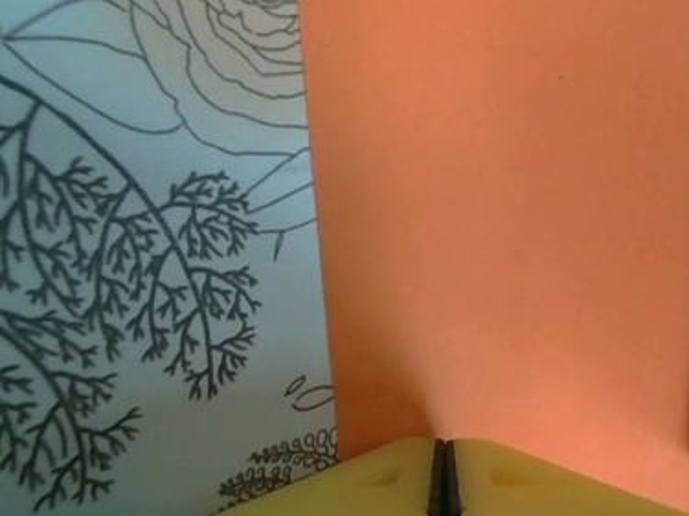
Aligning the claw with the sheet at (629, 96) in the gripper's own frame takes 2 cm to the right and 4 cm up.
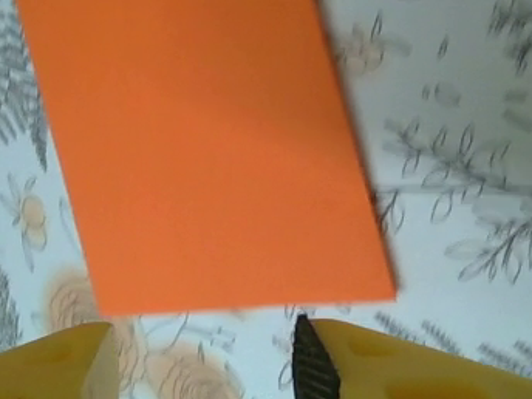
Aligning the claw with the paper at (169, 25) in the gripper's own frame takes 1 cm to the left and 3 cm up.
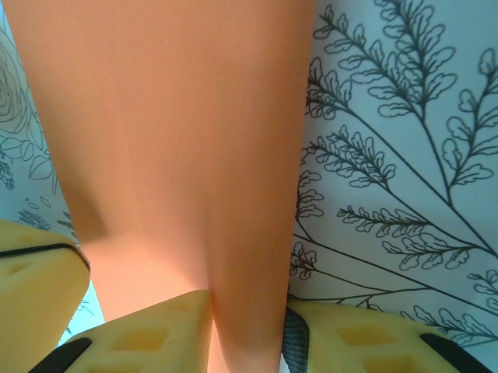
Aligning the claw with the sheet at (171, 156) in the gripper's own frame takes 2 cm to the left and 5 cm up.
